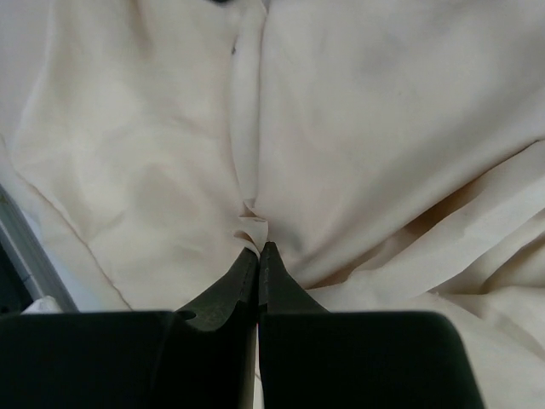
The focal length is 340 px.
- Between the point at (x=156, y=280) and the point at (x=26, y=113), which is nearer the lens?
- the point at (x=156, y=280)
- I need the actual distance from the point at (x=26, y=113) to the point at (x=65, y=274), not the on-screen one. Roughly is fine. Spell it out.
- five inches
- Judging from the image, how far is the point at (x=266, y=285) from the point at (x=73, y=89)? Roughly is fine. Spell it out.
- ten inches
